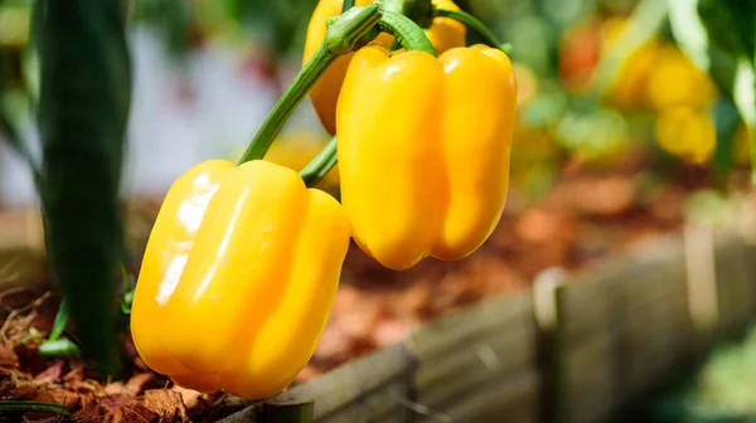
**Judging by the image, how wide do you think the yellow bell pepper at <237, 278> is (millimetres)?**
74 millimetres, roughly.

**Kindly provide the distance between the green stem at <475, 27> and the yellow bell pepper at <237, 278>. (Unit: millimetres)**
I'd say 143 millimetres.

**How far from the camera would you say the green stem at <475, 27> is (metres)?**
0.522 metres from the camera.

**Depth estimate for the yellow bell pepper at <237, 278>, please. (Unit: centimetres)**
The yellow bell pepper at <237, 278> sits about 48.0 centimetres away.

